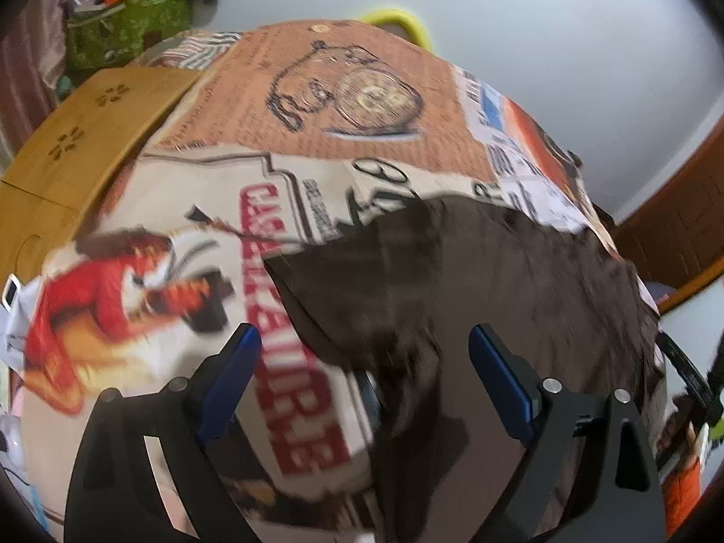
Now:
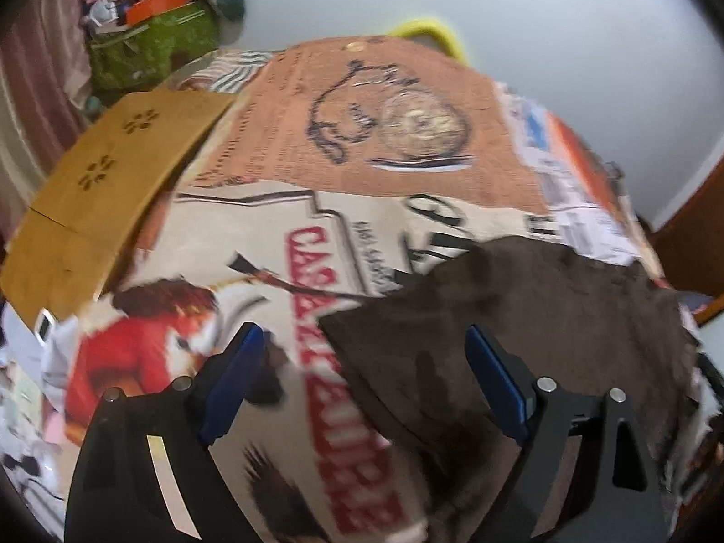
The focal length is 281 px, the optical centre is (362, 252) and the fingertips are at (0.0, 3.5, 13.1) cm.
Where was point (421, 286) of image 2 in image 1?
[362, 235]
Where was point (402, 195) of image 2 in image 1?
[352, 159]
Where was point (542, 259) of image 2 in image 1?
[486, 218]
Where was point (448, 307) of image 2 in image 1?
[389, 252]
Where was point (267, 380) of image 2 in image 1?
[212, 310]
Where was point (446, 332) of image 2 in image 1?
[385, 272]
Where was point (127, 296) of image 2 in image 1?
[91, 242]
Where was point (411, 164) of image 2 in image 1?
[363, 133]
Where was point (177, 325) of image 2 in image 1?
[134, 264]
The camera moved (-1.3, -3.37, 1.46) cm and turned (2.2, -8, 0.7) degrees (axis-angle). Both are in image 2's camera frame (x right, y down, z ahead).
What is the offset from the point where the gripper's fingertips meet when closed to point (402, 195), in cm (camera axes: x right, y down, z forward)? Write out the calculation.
Match in image 1: (352, 159)
Lens distortion: too large to triangulate
Estimated depth ≈ 30.1 cm
Right of the camera ≈ 4.4 cm
Down from the camera ≈ -6.3 cm
From the fingertips = (right, down, depth) - fingertips = (4.4, -6.3, 30.1) - (0.0, 3.5, 13.1) = (4.4, -9.8, 17.0) cm
If I closed now, would that point be between the fingertips? no
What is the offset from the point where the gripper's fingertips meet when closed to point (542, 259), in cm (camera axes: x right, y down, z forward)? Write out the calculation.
Match in image 1: (486, 218)
Lens distortion: too large to triangulate
Estimated depth ≈ 21.1 cm
Right of the camera ≈ 15.9 cm
Down from the camera ≈ 0.6 cm
From the fingertips = (right, down, depth) - fingertips = (15.9, 0.6, 21.1) - (0.0, 3.5, 13.1) = (15.9, -2.9, 8.0) cm
If I closed now, would that point be between the fingertips? no
